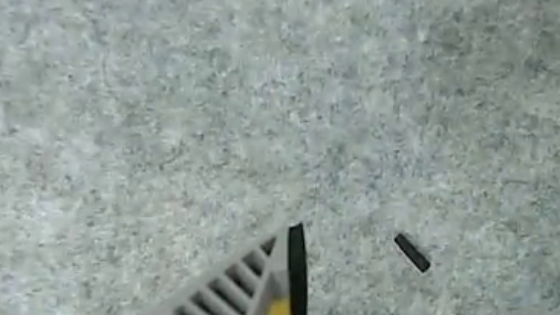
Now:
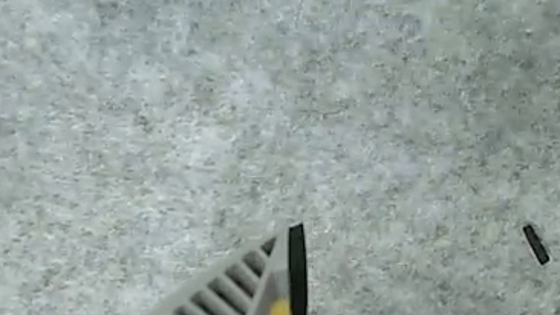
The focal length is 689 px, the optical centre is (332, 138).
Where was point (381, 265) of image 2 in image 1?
hidden
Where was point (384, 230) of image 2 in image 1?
hidden
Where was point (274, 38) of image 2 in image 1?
[89, 100]
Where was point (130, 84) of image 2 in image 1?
out of view
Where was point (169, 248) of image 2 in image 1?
out of view
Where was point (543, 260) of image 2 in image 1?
[424, 267]
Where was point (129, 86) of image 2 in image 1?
out of view
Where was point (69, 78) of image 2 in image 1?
out of view
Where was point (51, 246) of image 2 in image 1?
out of view
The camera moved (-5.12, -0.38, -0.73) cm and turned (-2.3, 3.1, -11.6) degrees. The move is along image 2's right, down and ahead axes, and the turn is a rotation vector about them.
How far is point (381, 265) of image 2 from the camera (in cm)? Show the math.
Match in image 1: hidden, so can't triangulate
Depth ≈ 19.6 cm
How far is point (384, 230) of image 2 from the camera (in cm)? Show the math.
Match in image 1: hidden, so can't triangulate
Depth ≈ 19.3 cm
